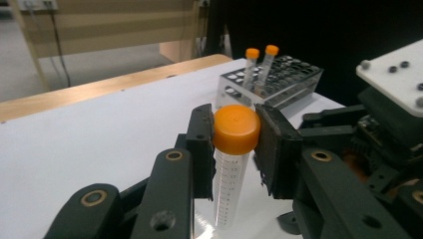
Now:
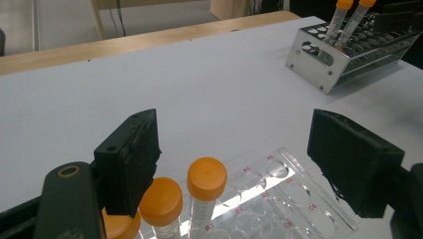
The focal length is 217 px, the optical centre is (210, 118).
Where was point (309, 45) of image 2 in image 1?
[232, 88]
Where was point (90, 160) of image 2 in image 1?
out of view
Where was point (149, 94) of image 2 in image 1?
[72, 153]
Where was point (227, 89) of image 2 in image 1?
[158, 137]
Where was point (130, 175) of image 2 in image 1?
on the gripper
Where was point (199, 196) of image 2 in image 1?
moved
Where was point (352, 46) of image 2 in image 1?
[266, 87]
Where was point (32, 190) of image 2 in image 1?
out of view
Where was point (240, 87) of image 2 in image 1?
[171, 133]
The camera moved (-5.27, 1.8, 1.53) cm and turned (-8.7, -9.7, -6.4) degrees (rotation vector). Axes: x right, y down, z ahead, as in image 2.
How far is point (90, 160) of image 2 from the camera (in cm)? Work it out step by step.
In image 1: out of view, so can't triangulate
Depth by eye ≈ 24.0 cm
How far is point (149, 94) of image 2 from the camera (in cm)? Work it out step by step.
In image 1: (72, 153)
Lens distortion: small
Corrected for the turn = (72, 153) rotated by (8.7, 9.7, 6.4) degrees = (119, 106)
Parallax in x = 119 - 149 = -30 px
Pixels from centre = 119 - 210 = -91 px
Depth = (focal length × move right - pixels from centre × move ahead) / parallax = (217 × (-5.27) - (-91) × 1.53) / (-30) = (-1143.59 - (-139.23)) / (-30) = -1004.36 / (-30) = 33.5 cm
